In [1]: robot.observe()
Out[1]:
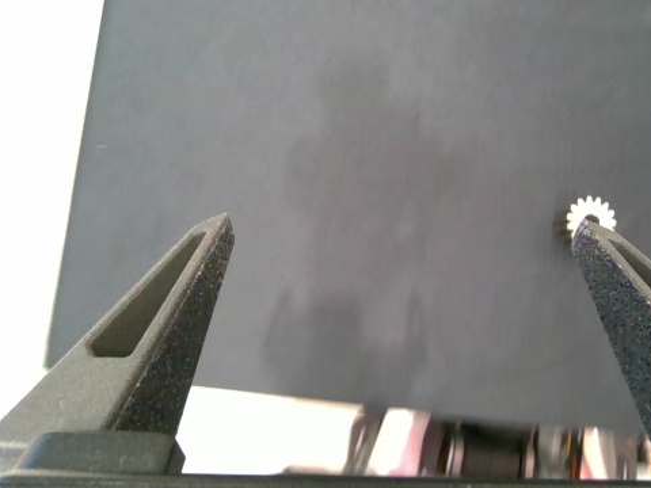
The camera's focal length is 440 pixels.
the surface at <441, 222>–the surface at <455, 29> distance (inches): 7
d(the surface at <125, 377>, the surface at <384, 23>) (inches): 15
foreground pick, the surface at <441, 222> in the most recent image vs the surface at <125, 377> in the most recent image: surface at <125, 377> in the most recent image
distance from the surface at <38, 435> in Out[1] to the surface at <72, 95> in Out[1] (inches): 16
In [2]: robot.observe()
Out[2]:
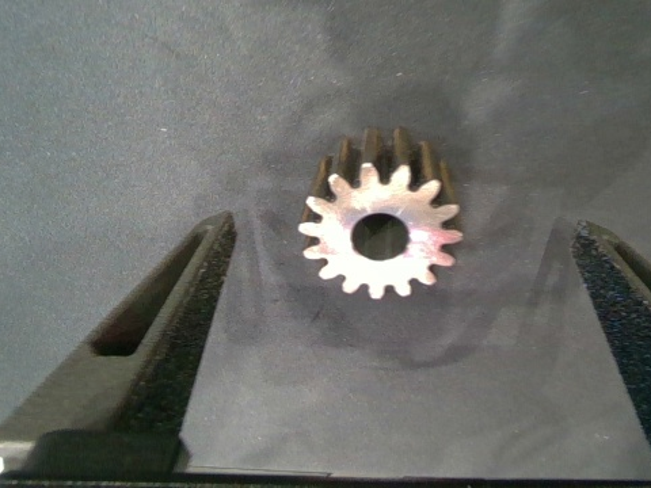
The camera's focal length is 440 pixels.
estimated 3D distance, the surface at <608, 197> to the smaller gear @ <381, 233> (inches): 3
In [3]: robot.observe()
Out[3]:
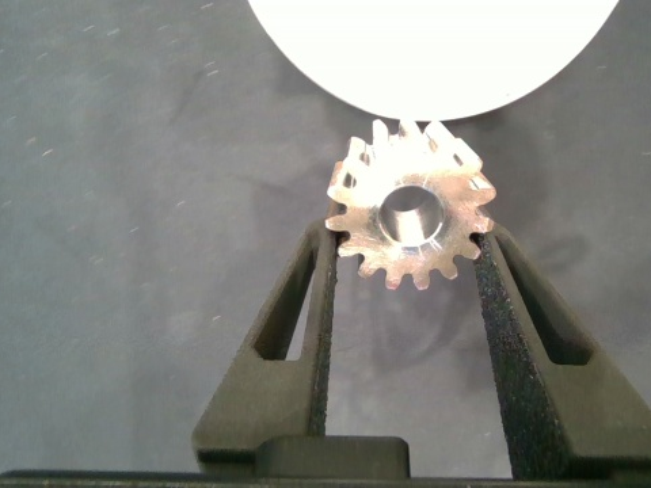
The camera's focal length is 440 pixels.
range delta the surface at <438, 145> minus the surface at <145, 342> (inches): -5
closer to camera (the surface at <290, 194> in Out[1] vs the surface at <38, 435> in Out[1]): surface at <38, 435> in Out[1]
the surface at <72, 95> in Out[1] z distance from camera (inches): 15
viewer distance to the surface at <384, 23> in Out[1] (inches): 15
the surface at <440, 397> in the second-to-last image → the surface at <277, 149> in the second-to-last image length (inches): 5
